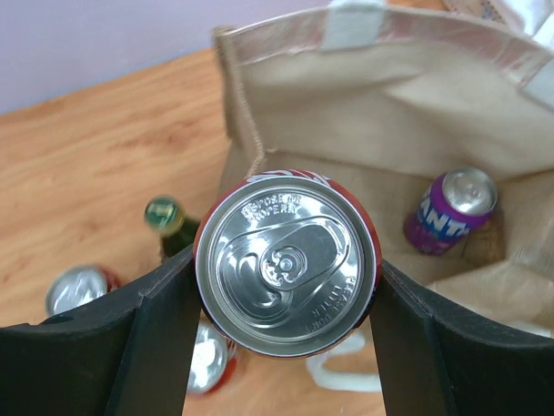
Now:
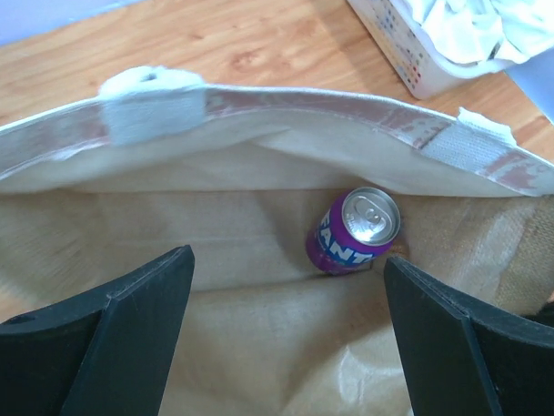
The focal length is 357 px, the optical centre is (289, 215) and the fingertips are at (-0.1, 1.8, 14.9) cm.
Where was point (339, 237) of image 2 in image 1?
[438, 205]
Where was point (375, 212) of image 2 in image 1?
[474, 188]
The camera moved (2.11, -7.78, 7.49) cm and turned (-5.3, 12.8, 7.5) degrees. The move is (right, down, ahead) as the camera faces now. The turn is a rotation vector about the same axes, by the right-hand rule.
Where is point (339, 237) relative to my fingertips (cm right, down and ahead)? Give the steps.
Same point in image 1: (438, 205)
Lens distortion: small
Corrected for the turn = (438, 205) rotated by (5.3, -12.8, -7.5) degrees = (348, 160)
Disparity in y = 160 − 237 = -77 px
Pixels from centre = 160 − 215 = -55 px
Depth = (focal length × move down − pixels from centre × move ahead) / disparity = (357 × (-7.78) − (-55) × 7.49) / (-77) = (-2777.46 − (-411.95)) / (-77) = -2365.51 / (-77) = 30.7 cm
Right of the camera = (x − centre x) × depth / focal length = (339 − 289) × 30.7 / 357 = 4.3 cm
Down from the camera = (y − centre y) × depth / focal length = (237 − 215) × 30.7 / 357 = 1.9 cm
Offset = (right, down, depth) − fingertips = (4.3, 1.9, 30.7) − (-0.1, 1.8, 14.9) = (4.4, 0.1, 15.8) cm
Between the fingers? no
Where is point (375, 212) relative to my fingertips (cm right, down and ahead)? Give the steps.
Same point in image 1: (474, 188)
Lens distortion: small
Corrected for the turn = (474, 188) rotated by (5.3, -12.8, -7.5) degrees = (377, 141)
Disparity in y = 141 − 212 = -71 px
Pixels from centre = 141 − 215 = -74 px
Depth = (focal length × move down − pixels from centre × move ahead) / disparity = (357 × (-7.78) − (-74) × 7.49) / (-71) = (-2777.46 − (-554.26)) / (-71) = -2223.2 / (-71) = 31.3 cm
Right of the camera = (x − centre x) × depth / focal length = (375 − 289) × 31.3 / 357 = 7.5 cm
Down from the camera = (y − centre y) × depth / focal length = (212 − 215) × 31.3 / 357 = -0.3 cm
Offset = (right, down, depth) − fingertips = (7.5, -0.3, 31.3) − (-0.1, 1.8, 14.9) = (7.6, -2.1, 16.4) cm
Between the fingers? no
